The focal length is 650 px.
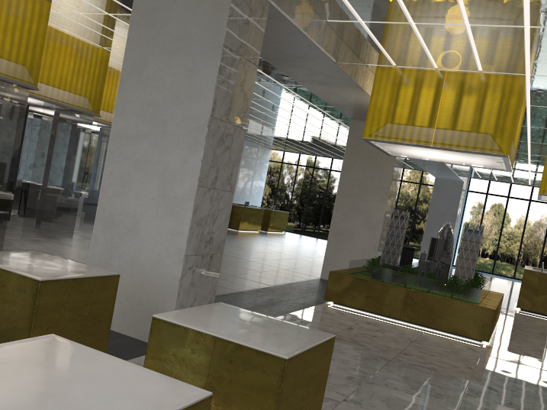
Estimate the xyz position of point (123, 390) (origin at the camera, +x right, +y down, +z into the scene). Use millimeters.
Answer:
(-858, 1071, 3661)

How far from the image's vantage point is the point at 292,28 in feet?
38.7

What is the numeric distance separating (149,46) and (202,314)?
4.77m

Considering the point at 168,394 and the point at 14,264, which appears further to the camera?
the point at 14,264

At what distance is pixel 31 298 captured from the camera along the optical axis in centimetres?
630

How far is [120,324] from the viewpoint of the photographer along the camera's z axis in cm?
945

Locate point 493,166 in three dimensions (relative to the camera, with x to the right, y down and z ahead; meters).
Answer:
(5.36, -0.98, 18.04)

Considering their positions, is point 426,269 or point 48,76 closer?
point 48,76

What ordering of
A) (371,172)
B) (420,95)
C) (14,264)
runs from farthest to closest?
(371,172), (420,95), (14,264)

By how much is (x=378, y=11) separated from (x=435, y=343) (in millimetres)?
6994

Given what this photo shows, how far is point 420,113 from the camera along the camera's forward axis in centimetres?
1610

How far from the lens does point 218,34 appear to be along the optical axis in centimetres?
916

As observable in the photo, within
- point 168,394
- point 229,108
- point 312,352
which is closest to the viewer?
point 168,394

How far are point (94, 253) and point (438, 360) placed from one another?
6.78m

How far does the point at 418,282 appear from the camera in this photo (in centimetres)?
1662

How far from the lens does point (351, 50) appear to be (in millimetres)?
15118

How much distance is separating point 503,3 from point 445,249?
10.3 m

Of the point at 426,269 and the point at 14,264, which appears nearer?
the point at 14,264

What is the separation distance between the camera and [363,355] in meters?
11.8

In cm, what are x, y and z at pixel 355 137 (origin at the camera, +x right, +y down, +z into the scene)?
(260, -223, 2259)

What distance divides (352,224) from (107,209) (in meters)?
13.8

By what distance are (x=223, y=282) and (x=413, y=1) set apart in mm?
8525

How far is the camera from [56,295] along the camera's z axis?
21.6 ft
